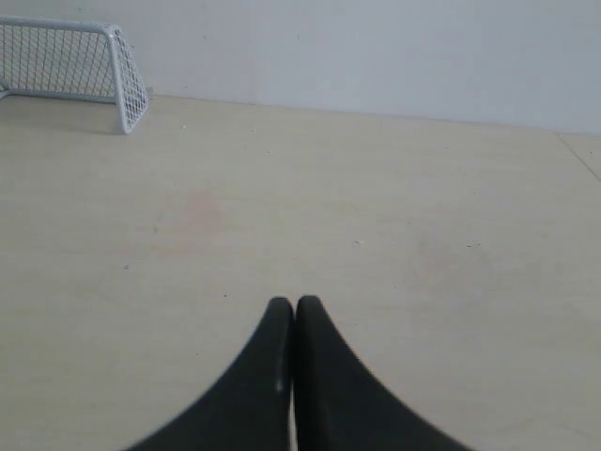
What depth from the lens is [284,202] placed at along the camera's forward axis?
0.477 meters

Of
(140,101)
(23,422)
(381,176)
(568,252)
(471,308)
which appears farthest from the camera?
(140,101)

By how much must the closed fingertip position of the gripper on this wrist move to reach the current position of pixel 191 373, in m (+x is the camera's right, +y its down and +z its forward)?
(-0.070, 0.077, 0.184)

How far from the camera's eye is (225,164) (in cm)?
52.9

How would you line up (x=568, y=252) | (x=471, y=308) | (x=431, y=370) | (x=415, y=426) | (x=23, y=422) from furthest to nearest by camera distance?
(x=568, y=252), (x=471, y=308), (x=431, y=370), (x=23, y=422), (x=415, y=426)

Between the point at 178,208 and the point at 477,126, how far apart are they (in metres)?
0.459

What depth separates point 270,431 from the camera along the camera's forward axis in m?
0.063

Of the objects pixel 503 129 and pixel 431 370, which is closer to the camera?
pixel 431 370

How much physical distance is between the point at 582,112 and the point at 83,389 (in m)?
0.706

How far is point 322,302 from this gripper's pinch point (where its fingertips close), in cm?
24.9

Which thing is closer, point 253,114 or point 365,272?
point 365,272

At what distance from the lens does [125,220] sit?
43.0 cm

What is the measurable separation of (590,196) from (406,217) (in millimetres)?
236

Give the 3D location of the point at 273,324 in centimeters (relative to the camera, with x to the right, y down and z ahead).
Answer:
(-0.5, 2.5, 9.8)

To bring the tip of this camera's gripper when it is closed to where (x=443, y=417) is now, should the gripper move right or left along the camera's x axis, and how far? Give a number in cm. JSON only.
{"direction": "right", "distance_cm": 9.1}

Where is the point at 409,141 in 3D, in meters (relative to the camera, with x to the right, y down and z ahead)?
(0.148, -0.088, 0.621)

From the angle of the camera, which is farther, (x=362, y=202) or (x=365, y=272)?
(x=362, y=202)

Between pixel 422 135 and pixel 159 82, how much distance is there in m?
0.376

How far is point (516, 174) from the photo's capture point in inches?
22.40

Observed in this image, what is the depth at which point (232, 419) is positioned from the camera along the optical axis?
66 millimetres

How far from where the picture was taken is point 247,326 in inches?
13.37

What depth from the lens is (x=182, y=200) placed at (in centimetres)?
46.3

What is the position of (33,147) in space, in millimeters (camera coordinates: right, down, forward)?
(-298, -67, 524)

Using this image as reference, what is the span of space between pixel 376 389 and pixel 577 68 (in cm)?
69.5

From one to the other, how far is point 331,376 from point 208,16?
0.603 meters

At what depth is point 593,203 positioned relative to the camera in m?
0.526

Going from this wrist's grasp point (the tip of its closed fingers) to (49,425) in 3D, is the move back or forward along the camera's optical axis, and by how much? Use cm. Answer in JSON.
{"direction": "forward", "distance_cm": 14.8}
